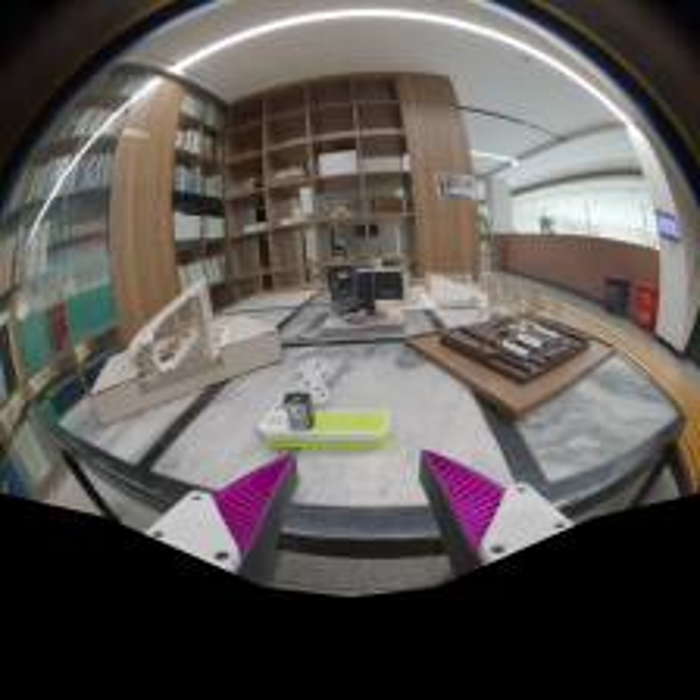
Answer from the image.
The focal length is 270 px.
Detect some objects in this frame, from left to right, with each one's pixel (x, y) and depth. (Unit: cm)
1. white architectural model: [182, 351], 57.2 cm
2. wooden bookshelf: [204, 157], 209.3 cm
3. wooden bookshelf: [285, 220], 279.9 cm
4. white coiled cable: [314, 370], 60.1 cm
5. green white power strip: [329, 429], 39.0 cm
6. white architectural model: [445, 289], 129.0 cm
7. brown architectural model: [520, 351], 54.1 cm

